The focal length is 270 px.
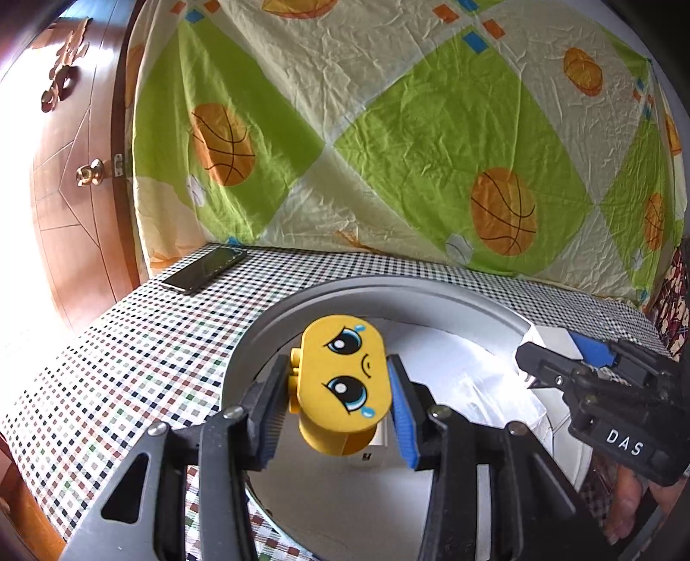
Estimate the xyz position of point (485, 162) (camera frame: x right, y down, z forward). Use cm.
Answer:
(24.2, -21.6, 34.1)

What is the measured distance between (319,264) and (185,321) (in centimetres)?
23.7

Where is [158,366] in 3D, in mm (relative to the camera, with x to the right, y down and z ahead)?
(-177, 70, 212)

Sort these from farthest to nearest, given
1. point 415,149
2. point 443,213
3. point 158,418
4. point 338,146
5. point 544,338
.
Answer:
1. point 443,213
2. point 338,146
3. point 415,149
4. point 158,418
5. point 544,338

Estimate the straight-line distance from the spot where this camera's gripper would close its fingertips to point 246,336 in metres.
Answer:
0.078

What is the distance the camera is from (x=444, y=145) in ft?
1.121

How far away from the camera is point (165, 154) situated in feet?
1.288

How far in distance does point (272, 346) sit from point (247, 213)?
30.3 centimetres

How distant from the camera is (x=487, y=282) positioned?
1.405ft

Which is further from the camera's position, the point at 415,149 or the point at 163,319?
the point at 415,149

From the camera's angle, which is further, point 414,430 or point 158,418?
point 158,418

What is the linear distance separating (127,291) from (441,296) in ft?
2.333

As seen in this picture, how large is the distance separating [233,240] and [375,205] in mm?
273

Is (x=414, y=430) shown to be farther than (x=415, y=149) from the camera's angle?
No

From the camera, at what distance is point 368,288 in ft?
0.880

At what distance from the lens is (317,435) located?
9.3 cm

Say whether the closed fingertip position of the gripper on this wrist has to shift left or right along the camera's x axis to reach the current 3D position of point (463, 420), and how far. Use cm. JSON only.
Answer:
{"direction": "right", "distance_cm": 4.0}

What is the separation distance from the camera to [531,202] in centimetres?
35.5

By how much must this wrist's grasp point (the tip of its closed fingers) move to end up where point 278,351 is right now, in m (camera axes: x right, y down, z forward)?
(-0.052, 0.015, 0.096)

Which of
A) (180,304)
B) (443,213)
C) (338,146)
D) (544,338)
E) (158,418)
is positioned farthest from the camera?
(443,213)

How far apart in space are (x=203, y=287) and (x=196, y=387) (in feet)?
0.627

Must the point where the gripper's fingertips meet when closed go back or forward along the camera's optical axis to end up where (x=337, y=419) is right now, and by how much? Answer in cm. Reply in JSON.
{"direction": "back", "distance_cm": 4.1}

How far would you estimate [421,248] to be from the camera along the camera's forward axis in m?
0.463

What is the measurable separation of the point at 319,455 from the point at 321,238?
14.83 inches

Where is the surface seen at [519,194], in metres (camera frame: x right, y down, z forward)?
(0.318, -0.174, 0.354)

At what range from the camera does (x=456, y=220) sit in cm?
40.8

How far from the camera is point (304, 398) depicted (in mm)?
95
